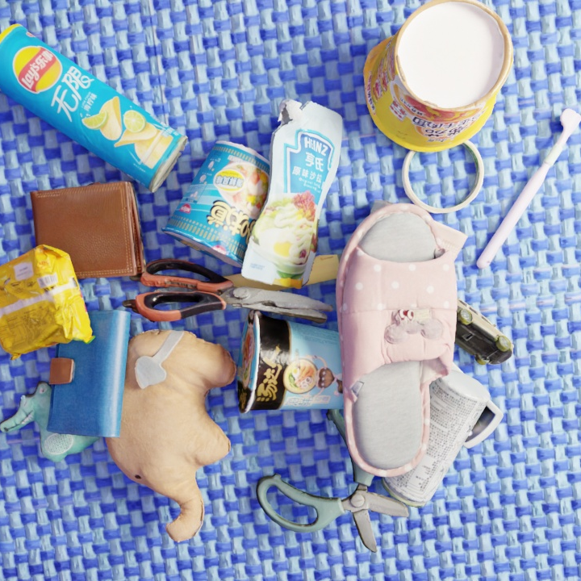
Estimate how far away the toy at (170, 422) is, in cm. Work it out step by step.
Edge pixels: (219, 344), (173, 540)
Actual span parallel to the image plane ≈ 21.7 cm
Apparent span = √((219 − 173)² + (540 − 344)²) = 201 px
Focal length ≈ 740 px
Depth = focal length × actual span ÷ apparent span = 740 × 21.7 ÷ 201 = 79.9 cm
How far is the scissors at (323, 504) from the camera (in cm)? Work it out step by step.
Edge pixels: (257, 485), (408, 515)
Actual span parallel to the image plane ≈ 16.9 cm
Apparent span = √((408 − 257)² + (515 − 485)²) = 154 px
Depth = focal length × actual span ÷ apparent span = 740 × 16.9 ÷ 154 = 81.2 cm
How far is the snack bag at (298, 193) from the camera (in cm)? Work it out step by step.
Edge pixels: (315, 102), (272, 285)
Actual span parallel to the image plane ≈ 19.4 cm
Apparent span = √((315 − 272)² + (285 − 102)²) = 188 px
Depth = focal length × actual span ÷ apparent span = 740 × 19.4 ÷ 188 = 76.4 cm
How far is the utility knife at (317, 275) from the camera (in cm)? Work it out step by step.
Edge pixels: (140, 277), (337, 271)
Actual span parallel to the image plane ≈ 21.6 cm
Apparent span = √((337 − 140)² + (277 − 271)²) = 197 px
Depth = focal length × actual span ÷ apparent span = 740 × 21.6 ÷ 197 = 81.1 cm
